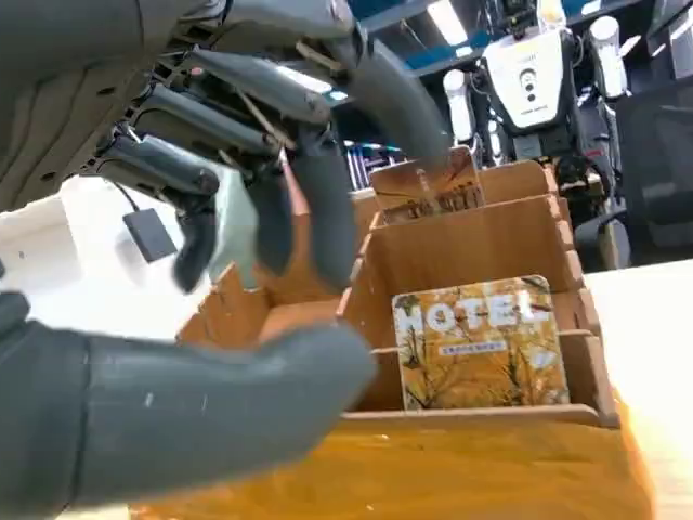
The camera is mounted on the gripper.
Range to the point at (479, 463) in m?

0.145

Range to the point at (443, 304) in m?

0.183

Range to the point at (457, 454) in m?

0.146

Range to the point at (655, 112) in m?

1.299

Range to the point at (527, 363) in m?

0.168

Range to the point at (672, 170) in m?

1.289

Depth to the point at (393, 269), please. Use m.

0.291

